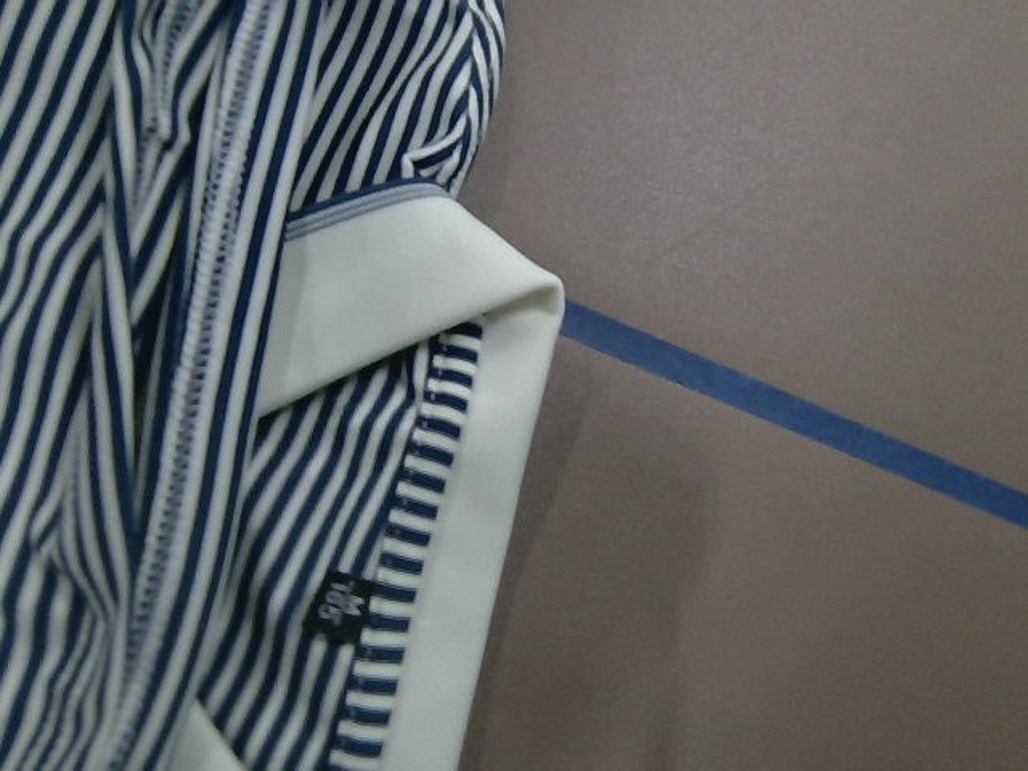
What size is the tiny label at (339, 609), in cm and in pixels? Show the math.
Actual span ≈ 1.4 cm
Edge pixels: (327, 637), (354, 577)
Apparent span = sqrt((354 - 327)^2 + (637 - 577)^2) = 66 px
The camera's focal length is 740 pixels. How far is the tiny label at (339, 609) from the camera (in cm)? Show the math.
Depth = focal length * actual span / apparent span = 740 * 1.4 / 66 = 15.7 cm
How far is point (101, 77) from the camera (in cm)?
16.9
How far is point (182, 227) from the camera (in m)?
0.17
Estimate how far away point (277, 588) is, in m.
0.16
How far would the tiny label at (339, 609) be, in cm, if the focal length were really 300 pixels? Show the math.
Depth = focal length * actual span / apparent span = 300 * 1.4 / 66 = 6.4 cm
